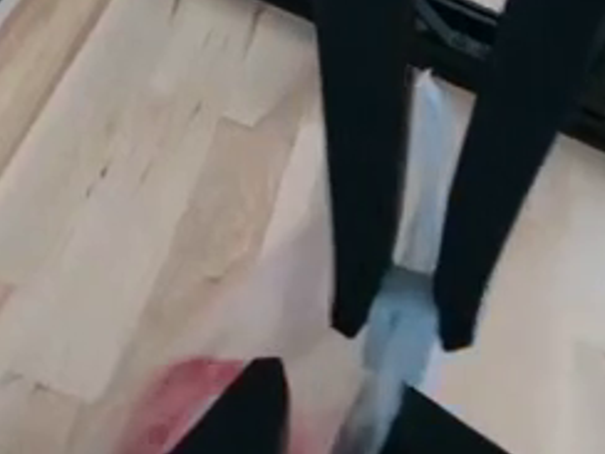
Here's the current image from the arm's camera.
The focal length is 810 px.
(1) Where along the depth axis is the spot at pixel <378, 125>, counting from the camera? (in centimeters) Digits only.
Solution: 9.2
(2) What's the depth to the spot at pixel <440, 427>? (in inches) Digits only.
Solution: 3.4
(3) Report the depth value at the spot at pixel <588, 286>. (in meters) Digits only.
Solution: 0.484
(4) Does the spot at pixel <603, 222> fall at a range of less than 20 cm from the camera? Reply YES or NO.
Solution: NO
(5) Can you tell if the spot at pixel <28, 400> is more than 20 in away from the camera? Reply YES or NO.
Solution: NO
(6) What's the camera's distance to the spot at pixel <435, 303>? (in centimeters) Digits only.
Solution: 9.5
